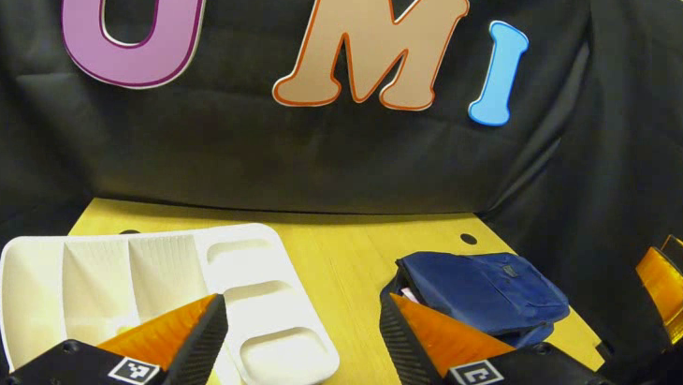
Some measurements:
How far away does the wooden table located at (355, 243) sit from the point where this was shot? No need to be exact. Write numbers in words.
twenty-five inches
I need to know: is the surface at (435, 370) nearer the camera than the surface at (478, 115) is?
yep
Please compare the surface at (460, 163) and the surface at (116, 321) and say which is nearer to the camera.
the surface at (116, 321)
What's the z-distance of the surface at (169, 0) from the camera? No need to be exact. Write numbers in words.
ten inches
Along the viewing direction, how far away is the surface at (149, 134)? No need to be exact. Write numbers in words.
fifteen inches
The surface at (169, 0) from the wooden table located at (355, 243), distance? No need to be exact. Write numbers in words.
twenty-four inches
